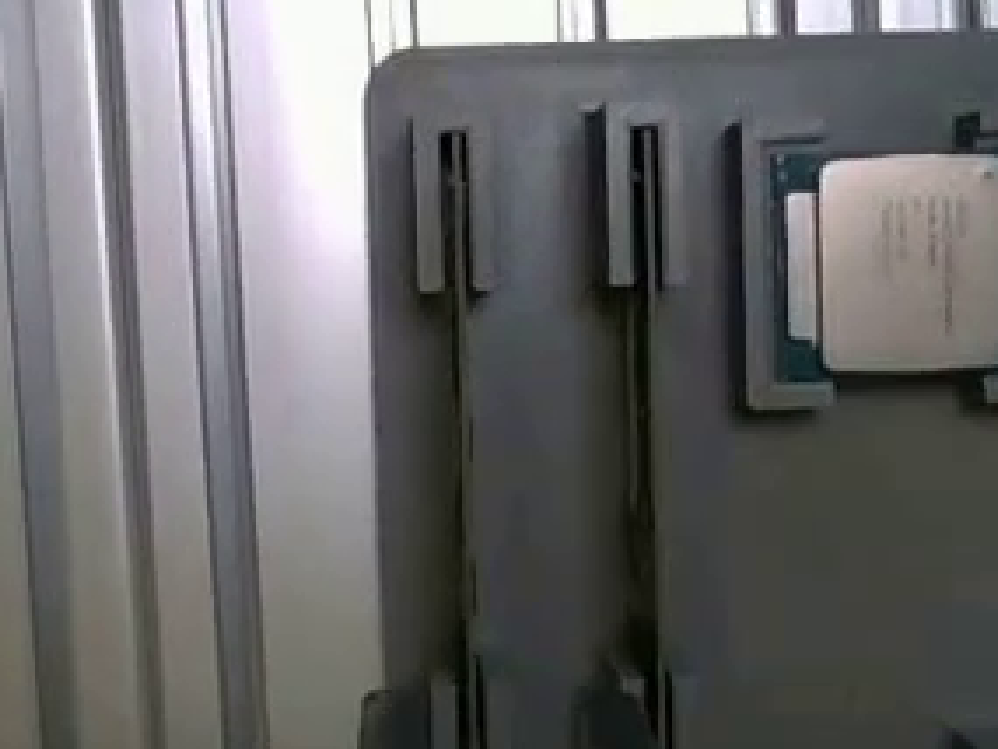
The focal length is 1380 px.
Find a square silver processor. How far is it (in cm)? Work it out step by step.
Position in the image: (919, 225)
Endpoints: (926, 155), (926, 372)
Apparent span = 372 - 155 = 217 px
Actual span ≈ 4.2 cm
Distance from the camera = focal length · actual span / apparent span = 1380 · 4.2 / 217 = 26.7 cm
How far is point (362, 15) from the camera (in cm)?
28.9
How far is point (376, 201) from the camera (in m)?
0.285
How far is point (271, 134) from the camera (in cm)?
28.9
